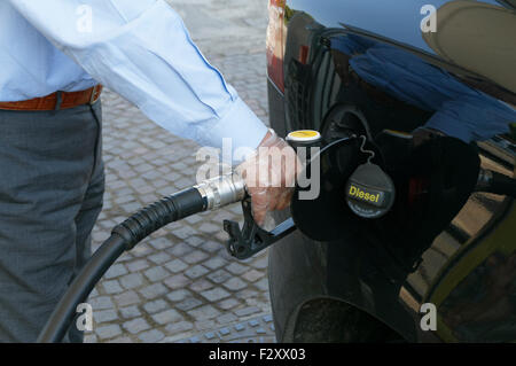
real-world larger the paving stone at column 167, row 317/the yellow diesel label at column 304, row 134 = the paving stone
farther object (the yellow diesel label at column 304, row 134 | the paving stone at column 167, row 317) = the paving stone
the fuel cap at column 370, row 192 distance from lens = 1.7 metres
